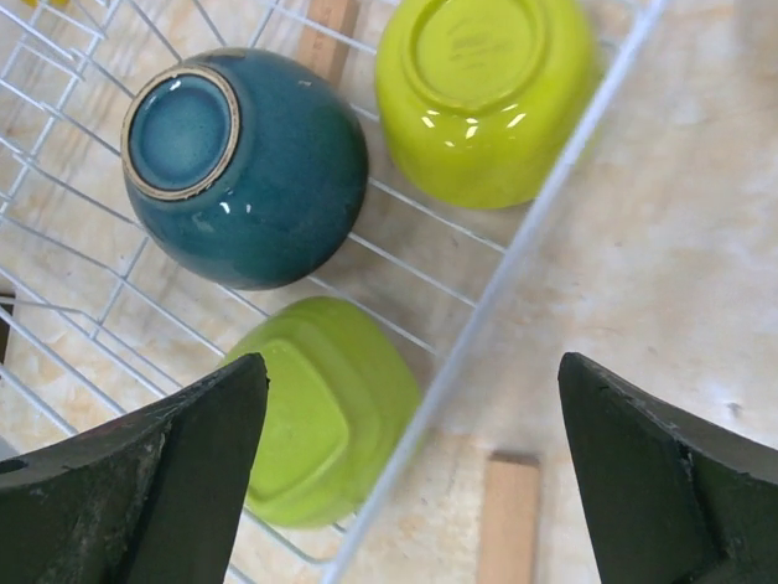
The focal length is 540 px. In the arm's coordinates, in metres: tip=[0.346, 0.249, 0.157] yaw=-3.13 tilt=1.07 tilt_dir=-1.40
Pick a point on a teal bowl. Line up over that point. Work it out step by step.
Teal bowl: pixel (242, 138)
Where the gripper would land: (486, 376)
Offset right in the picture ≈ -0.083 m
Offset up in the picture ≈ 0.093 m
Picture right, in the arm's axes = (cos(yaw), sin(yaw)) = (cos(-3.13), sin(-3.13)) = (-1.000, -0.012)
Picture up, in the arm's axes = (-sin(yaw), cos(yaw)) = (0.012, -1.000)
Move = offset right * picture right + offset up * picture up = -0.083 * (-1.000, -0.012) + 0.093 * (0.012, -1.000) = (0.084, -0.092) m
New position = tip + move = (0.346, 0.249) + (0.084, -0.092) = (0.430, 0.157) m
Length of the move = sqrt(0.084^2 + (-0.092)^2) = 0.125 m
Lined up already (within 0.02 m)? 0.125 >= 0.02, so no
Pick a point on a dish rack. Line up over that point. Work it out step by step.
Dish rack: pixel (26, 75)
Where the gripper would land: (486, 376)
Offset right in the picture ≈ -0.330 m
Offset up in the picture ≈ 0.215 m
Picture right, in the arm's axes = (cos(yaw), sin(yaw)) = (cos(-3.13), sin(-3.13)) = (-1.000, -0.012)
Picture up, in the arm's axes = (-sin(yaw), cos(yaw)) = (0.012, -1.000)
Move = offset right * picture right + offset up * picture up = -0.330 * (-1.000, -0.012) + 0.215 * (0.012, -1.000) = (0.333, -0.211) m
New position = tip + move = (0.346, 0.249) + (0.333, -0.211) = (0.679, 0.038) m
Length of the move = sqrt(0.333^2 + (-0.211)^2) = 0.394 m
Lined up already (within 0.02 m)? 0.394 >= 0.02, so no
